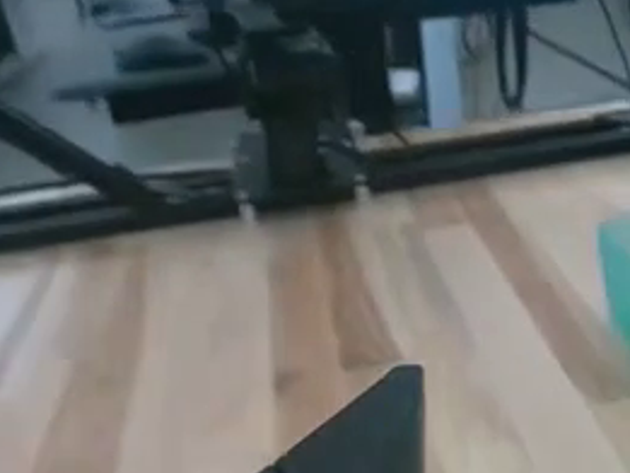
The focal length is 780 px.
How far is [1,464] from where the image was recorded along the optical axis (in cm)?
47.0

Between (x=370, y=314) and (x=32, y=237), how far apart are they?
1.155 ft

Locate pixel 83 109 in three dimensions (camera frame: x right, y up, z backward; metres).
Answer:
(-0.287, 0.161, -1.078)

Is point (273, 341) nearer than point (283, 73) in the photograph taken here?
Yes

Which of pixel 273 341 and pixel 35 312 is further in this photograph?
pixel 35 312

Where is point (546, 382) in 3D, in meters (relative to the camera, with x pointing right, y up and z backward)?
(0.137, -0.087, -0.449)

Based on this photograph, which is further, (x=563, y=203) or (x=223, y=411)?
(x=563, y=203)

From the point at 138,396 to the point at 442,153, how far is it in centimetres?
41.3

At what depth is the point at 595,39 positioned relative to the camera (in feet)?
14.38

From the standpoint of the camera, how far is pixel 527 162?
2.510 ft

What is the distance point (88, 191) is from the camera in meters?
0.85

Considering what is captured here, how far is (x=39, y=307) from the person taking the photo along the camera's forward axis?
64.1 centimetres

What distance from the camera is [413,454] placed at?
9.1 centimetres

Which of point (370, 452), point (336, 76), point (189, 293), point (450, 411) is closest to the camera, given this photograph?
point (370, 452)

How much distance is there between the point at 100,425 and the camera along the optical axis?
0.49 meters

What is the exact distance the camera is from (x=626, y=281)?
453mm

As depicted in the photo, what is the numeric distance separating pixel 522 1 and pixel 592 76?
9.366ft

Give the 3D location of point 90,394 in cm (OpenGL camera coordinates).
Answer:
(-13.6, -9.9, -52.0)

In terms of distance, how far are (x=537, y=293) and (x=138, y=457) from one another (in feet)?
0.91

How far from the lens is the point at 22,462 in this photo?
0.47 meters

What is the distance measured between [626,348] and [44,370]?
0.38 m

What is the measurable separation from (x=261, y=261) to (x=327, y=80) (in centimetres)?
18.1

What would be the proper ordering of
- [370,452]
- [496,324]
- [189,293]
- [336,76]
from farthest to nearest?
[336,76]
[189,293]
[496,324]
[370,452]
